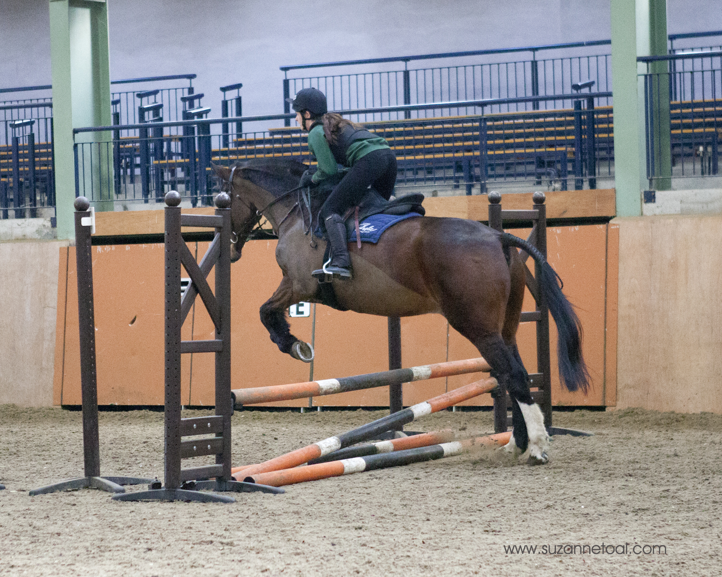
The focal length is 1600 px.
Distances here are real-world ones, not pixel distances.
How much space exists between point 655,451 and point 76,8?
36.1ft

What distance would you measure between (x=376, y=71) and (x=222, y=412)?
18451mm

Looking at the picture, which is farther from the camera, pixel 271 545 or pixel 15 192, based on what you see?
pixel 15 192

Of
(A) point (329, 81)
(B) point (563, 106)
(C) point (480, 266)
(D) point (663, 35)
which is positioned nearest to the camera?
(C) point (480, 266)

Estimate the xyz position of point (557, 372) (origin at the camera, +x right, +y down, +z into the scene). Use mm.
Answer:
(1946, 833, 15898)

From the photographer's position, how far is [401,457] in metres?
10.6

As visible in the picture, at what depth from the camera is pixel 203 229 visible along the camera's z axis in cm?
1855

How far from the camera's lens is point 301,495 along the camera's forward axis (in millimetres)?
8969

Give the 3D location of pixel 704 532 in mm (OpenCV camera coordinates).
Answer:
(1460, 1038, 6812)

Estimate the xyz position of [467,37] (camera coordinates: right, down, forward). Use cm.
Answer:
(179, -422, 2697)

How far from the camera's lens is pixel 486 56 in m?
26.5

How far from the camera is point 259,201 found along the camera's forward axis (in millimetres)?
11625

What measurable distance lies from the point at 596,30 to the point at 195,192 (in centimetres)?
926

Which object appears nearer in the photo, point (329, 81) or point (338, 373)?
point (338, 373)

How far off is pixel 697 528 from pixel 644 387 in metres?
8.56

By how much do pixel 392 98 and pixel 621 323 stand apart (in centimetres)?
1183

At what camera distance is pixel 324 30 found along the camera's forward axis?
28094 mm

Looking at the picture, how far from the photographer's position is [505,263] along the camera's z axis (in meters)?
10.1

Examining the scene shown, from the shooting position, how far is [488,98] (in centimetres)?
2611

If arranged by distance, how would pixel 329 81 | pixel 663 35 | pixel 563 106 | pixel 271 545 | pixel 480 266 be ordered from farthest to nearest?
1. pixel 329 81
2. pixel 563 106
3. pixel 663 35
4. pixel 480 266
5. pixel 271 545

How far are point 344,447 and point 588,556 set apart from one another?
4.43 metres

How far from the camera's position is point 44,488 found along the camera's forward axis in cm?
920
